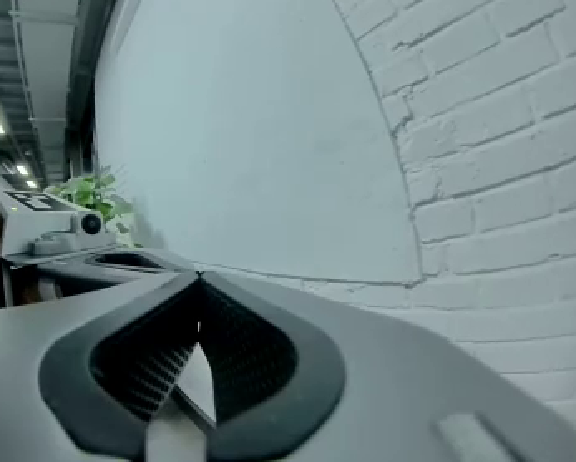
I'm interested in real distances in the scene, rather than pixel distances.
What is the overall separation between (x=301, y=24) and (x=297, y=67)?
0.099m

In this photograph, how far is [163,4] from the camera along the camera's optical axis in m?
0.750

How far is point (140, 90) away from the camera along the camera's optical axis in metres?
1.077

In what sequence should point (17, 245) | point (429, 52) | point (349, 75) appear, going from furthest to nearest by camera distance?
point (349, 75) → point (429, 52) → point (17, 245)

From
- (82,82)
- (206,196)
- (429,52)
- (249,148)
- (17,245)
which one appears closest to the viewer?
(17,245)

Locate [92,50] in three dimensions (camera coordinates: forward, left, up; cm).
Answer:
(172.5, 213.3, 196.0)

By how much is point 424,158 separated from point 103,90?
2726 mm

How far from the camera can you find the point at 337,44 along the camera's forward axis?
410 mm

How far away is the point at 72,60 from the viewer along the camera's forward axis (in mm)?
1569

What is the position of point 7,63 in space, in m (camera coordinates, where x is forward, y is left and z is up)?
(1.232, 3.139, 1.729)

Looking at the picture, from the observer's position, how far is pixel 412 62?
354 mm

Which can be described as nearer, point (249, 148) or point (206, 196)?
point (249, 148)

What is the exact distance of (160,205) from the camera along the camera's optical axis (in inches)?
43.87

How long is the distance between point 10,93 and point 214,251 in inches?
155.95

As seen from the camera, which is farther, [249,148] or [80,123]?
[80,123]

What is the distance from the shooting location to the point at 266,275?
0.706 meters

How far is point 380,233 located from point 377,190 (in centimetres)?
7.7

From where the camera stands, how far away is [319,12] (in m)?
0.402

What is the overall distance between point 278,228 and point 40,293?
21.42 inches

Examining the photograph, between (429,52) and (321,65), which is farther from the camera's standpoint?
(321,65)

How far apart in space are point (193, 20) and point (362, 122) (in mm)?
748

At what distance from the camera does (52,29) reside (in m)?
1.027

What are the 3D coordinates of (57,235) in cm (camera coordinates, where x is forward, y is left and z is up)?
(13.3, 16.0, -1.4)
